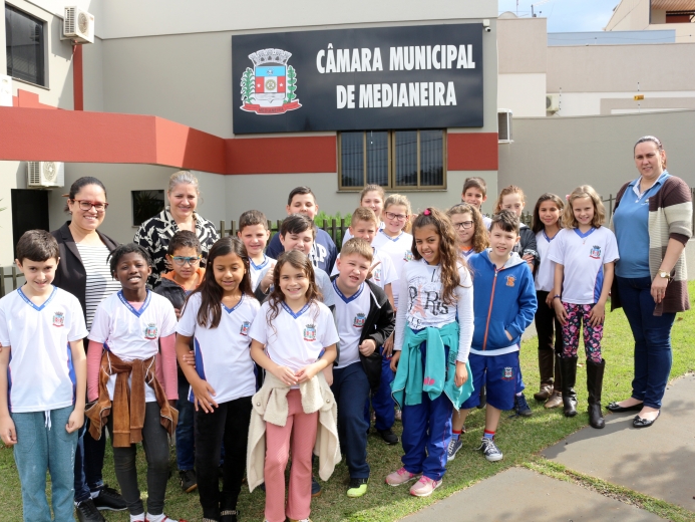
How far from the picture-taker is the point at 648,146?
4266 mm

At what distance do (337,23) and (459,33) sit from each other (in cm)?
279

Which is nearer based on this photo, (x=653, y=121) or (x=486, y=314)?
(x=486, y=314)

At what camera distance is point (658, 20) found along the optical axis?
1224 inches

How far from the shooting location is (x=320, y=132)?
1349 centimetres

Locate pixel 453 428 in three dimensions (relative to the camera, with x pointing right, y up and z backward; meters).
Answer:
(0.74, -1.16, -3.96)

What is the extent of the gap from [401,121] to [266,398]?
1103cm

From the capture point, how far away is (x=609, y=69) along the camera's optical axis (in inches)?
839

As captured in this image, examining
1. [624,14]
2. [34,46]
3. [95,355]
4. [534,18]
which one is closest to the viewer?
[95,355]

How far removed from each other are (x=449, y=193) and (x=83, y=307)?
11.2m

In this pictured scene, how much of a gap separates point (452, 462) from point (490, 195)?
412 inches

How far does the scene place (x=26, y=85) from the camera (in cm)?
1119

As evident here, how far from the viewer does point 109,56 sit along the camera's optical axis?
13.9 meters

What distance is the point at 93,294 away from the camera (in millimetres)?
3296

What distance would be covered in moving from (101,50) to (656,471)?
14.6m

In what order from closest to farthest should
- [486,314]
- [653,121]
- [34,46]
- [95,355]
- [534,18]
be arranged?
[95,355], [486,314], [34,46], [653,121], [534,18]

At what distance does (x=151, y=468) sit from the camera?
303cm

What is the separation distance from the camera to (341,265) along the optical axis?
3541 millimetres

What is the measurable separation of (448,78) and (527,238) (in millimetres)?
9173

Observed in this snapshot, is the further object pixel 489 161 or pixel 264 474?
pixel 489 161

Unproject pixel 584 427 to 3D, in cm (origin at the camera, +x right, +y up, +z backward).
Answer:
(176, -124, -427)

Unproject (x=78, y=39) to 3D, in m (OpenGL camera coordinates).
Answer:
(-5.96, 4.90, -12.40)
